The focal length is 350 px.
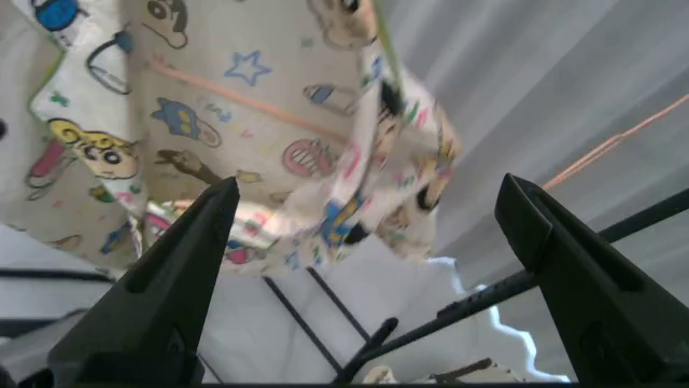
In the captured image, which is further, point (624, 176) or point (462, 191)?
point (462, 191)

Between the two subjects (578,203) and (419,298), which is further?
(419,298)

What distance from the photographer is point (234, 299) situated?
41.20 inches

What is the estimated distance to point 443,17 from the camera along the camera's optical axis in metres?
1.055

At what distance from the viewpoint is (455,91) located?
3.647 feet

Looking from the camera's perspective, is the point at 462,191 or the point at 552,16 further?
the point at 462,191

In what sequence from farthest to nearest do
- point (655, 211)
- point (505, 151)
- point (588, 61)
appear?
point (505, 151) > point (588, 61) > point (655, 211)

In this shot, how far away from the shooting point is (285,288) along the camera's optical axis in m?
1.118

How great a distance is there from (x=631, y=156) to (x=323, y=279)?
0.928m

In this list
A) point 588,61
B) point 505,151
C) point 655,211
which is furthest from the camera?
point 505,151

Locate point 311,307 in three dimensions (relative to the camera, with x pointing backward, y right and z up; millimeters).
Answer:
(-1115, -91, -367)

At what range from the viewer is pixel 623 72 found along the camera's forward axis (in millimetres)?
819

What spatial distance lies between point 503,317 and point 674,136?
0.829 m

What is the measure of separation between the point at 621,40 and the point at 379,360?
1.065 m

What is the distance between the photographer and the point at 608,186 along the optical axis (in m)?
0.923

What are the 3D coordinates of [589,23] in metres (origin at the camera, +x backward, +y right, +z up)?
(-0.825, 0.593, 0.401)

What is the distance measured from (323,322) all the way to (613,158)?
0.927 m

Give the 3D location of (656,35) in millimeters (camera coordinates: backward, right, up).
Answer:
(-761, 693, 343)

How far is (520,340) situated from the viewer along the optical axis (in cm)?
132.6

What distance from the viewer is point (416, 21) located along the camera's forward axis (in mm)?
1113

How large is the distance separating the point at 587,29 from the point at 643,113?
239mm

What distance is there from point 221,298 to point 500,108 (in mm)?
998

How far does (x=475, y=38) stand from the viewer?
3.320ft
